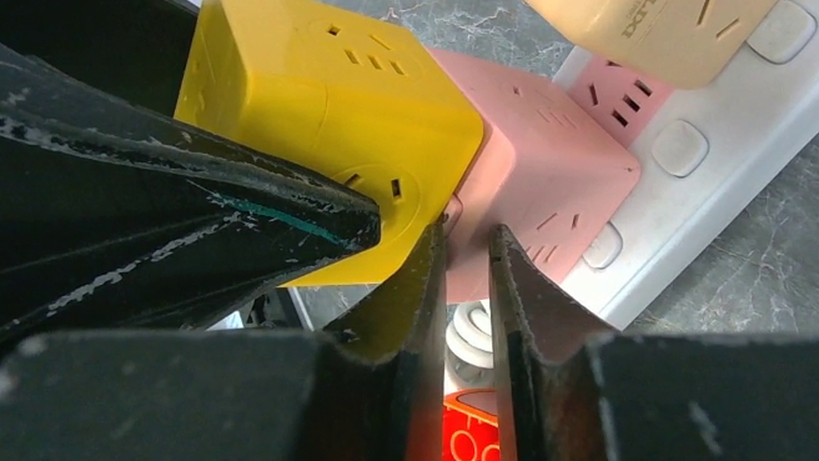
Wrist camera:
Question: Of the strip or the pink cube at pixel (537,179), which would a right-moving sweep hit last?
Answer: The strip.

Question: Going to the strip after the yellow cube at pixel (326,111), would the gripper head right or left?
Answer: Right.

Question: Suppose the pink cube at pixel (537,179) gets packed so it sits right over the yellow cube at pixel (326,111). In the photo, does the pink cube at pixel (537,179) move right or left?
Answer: Left.

